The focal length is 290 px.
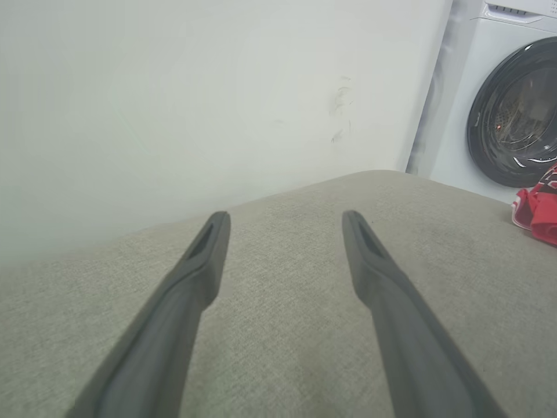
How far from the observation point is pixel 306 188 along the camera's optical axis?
43.4 centimetres

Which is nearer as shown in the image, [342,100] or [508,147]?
[342,100]

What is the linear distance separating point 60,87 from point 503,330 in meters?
0.510

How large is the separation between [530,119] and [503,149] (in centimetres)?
12.5

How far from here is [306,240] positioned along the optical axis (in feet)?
0.919

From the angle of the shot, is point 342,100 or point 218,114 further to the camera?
point 342,100

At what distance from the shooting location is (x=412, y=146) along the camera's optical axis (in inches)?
42.38

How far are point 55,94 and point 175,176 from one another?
0.190 metres

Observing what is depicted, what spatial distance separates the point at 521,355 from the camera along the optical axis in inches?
6.60

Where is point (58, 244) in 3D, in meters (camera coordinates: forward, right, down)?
(0.410, -0.306, 0.050)

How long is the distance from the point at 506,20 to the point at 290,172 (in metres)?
0.840

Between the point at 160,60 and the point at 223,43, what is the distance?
110 millimetres

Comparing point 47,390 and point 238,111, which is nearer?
point 47,390

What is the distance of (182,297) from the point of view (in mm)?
69

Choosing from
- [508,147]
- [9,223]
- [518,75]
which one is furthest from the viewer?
[508,147]

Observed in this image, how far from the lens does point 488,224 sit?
35.5cm

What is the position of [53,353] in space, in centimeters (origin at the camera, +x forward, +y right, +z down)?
(15.6, -12.0, 7.7)

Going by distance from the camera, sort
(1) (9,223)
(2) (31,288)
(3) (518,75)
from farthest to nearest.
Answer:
(3) (518,75), (1) (9,223), (2) (31,288)

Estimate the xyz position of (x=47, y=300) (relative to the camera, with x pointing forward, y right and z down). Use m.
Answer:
(0.195, -0.153, 0.061)

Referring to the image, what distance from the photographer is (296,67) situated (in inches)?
22.55

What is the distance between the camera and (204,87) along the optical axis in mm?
465

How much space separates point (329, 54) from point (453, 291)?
0.572 metres

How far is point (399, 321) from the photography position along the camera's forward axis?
6.7 cm
